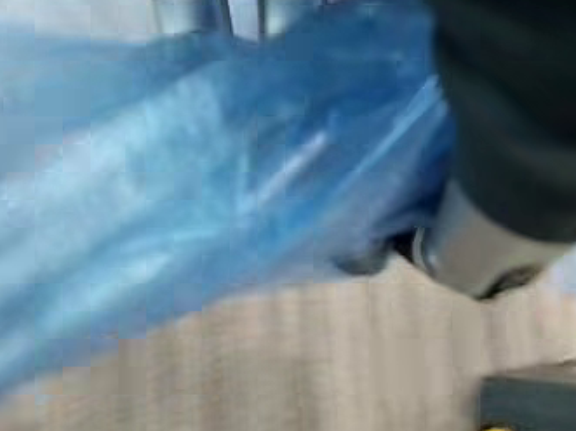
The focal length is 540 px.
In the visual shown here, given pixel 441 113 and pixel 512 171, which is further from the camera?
pixel 441 113

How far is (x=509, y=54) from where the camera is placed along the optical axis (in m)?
0.059

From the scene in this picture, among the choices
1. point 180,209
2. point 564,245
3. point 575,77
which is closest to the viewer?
point 575,77

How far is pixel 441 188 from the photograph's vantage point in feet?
0.345

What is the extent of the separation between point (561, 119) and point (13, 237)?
0.320 ft

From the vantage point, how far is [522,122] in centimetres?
6.4

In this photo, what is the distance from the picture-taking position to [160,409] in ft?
2.105

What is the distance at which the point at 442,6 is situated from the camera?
0.062 m

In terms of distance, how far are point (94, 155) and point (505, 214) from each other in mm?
82

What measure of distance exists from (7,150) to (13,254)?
0.021m

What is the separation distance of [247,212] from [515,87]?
62mm

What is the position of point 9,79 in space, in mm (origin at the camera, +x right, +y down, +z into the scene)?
(-57, -29, 123)

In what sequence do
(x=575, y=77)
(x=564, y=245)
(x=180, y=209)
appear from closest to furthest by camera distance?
(x=575, y=77), (x=564, y=245), (x=180, y=209)

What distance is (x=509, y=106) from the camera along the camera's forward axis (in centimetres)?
6.4

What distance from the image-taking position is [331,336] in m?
0.769

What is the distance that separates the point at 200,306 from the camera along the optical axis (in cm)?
11.2

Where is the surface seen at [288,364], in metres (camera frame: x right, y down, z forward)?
(0.003, 0.191, 0.731)

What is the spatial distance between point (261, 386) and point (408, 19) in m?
0.656

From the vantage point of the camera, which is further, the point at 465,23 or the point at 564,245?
the point at 564,245

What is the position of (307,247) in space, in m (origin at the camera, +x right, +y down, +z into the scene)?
(0.004, 0.006, 0.110)

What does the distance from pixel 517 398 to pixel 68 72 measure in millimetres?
964

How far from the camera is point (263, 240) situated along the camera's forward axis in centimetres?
10.9

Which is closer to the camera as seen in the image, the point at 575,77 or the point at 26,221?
the point at 575,77
